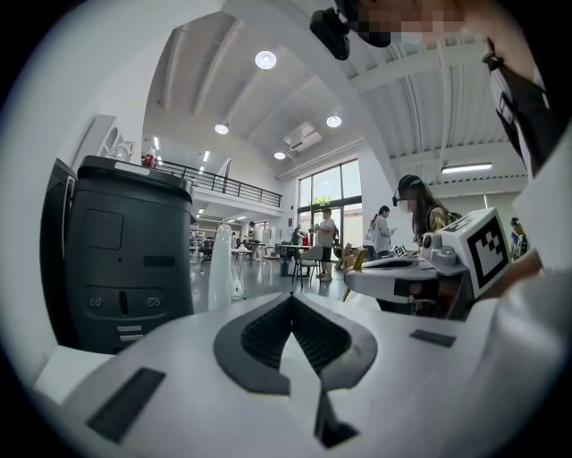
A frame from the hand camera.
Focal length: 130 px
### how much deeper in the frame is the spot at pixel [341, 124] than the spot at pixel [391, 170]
My estimate is 168 centimetres.

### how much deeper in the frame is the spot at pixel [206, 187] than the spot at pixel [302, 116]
My estimate is 72 centimetres.

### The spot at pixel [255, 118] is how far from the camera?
The depth is 408 centimetres.

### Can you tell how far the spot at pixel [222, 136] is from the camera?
The camera is 446 centimetres from the spot at pixel [222, 136].

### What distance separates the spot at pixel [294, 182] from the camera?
Its depth is about 620 centimetres.

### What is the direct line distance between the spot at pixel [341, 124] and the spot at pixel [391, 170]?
Best guess: 300 centimetres.

